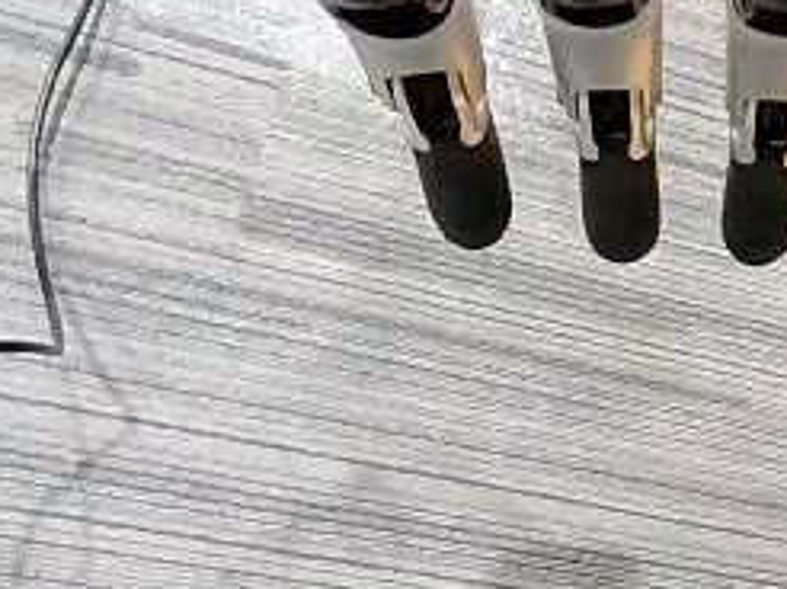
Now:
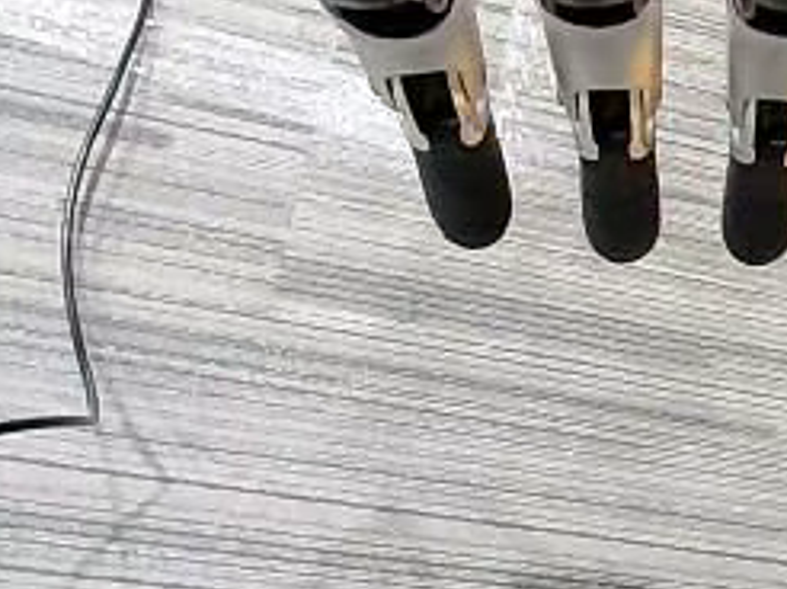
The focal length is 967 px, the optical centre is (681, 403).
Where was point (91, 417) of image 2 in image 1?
[43, 347]
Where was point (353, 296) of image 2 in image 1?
[320, 239]
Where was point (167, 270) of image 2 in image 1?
[127, 202]
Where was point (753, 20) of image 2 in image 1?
on the gripper
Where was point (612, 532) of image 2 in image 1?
[576, 496]
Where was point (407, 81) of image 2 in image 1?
on the gripper
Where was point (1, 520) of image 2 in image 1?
out of view
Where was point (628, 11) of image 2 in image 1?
on the gripper
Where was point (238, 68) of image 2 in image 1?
out of view
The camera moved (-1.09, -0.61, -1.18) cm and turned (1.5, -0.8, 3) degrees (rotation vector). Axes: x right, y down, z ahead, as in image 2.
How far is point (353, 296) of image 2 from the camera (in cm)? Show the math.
Match in image 1: (320, 239)
Lens distortion: small
Corrected for the turn = (320, 239) rotated by (-1.5, 0.8, -3) degrees = (329, 284)
Parallax in x = 329 − 353 = -24 px
Pixels from centre = 329 − 681 = -352 px
Depth = (focal length × move right − pixels from centre × move ahead) ÷ parallax = (967 × (-1.09) − (-352) × (-1.18)) ÷ (-24) = (-1054.03 − 415.36) ÷ (-24) = -1469.39 ÷ (-24) = 61.2 cm
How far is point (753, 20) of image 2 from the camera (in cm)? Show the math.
Match in image 1: it moves with the camera, so can't triangulate
Depth ≈ 13.3 cm
